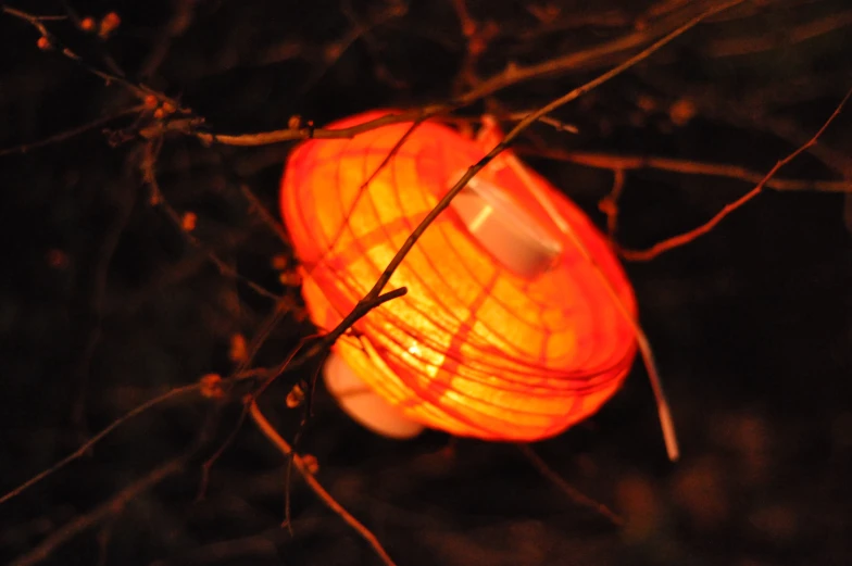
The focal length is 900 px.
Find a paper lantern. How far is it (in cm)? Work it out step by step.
Position in the image: (461, 281)
Opposite edges: (291, 154), (601, 402)
Size in pixels = sqrt((601 - 291)^2 + (402 - 154)^2) = 397 px
Physical size ≈ 9.1 cm
Distance = focal length * physical size / size in pixels = 900 * 9.1 / 397 = 20.6 cm
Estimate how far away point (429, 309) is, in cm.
19.3
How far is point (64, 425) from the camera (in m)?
0.28
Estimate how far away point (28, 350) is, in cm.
29.4
